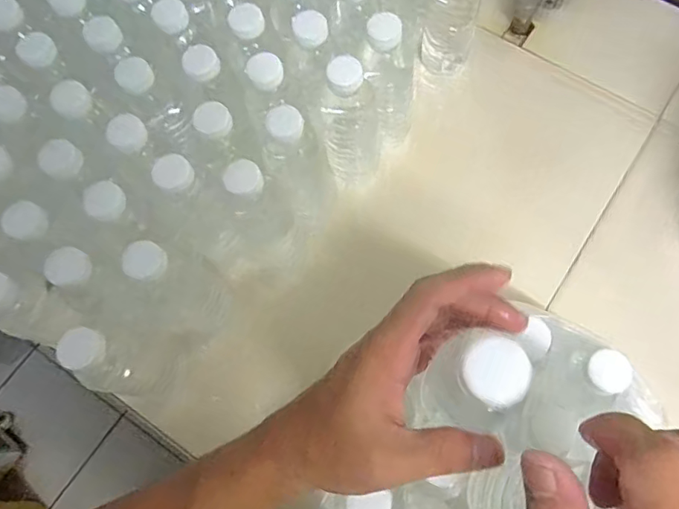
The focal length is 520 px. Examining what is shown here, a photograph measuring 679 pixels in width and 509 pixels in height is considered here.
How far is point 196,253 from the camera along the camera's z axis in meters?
0.546

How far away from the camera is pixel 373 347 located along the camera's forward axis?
27.1 centimetres

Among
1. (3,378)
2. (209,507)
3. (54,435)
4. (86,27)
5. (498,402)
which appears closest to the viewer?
(498,402)

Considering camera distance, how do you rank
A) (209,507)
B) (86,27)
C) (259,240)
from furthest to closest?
(259,240) > (86,27) > (209,507)

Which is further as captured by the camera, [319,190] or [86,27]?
[319,190]

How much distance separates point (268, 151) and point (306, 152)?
0.043 metres

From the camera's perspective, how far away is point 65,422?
59.20 inches

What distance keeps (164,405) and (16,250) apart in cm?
21.4

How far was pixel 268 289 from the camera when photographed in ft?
1.975

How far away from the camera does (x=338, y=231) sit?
0.614m

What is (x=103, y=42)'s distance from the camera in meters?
0.487

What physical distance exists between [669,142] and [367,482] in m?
0.557

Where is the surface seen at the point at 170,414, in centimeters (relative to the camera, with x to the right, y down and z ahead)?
(-17.6, 16.8, 55.5)

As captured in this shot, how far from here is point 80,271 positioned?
0.426 metres

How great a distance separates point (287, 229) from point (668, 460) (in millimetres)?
468

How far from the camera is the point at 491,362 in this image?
0.226 metres

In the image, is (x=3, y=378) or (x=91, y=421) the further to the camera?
(x=91, y=421)

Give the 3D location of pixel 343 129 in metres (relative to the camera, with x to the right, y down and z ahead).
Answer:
(0.005, -0.133, 0.557)

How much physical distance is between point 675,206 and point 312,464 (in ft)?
1.688

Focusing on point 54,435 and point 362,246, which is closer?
point 362,246

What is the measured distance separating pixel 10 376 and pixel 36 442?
0.730 feet

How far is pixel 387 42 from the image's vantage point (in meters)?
0.471

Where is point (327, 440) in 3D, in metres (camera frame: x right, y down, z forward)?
(-0.006, 0.096, 0.264)
